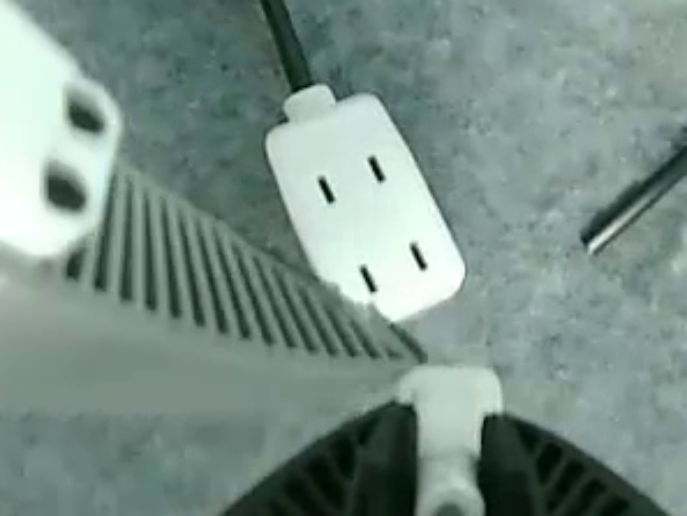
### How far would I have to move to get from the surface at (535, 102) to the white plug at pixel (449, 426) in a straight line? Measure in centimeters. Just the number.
14.3

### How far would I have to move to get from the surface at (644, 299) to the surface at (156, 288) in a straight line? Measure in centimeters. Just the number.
14.9

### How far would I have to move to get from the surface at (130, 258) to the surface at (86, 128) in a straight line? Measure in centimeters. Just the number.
1.4

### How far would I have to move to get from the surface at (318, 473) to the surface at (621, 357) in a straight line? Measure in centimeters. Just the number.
13.8

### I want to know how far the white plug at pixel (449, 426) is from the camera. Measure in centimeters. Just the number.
12.1

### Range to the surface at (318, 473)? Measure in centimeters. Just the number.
11.1

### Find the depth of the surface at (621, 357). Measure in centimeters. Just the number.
23.3

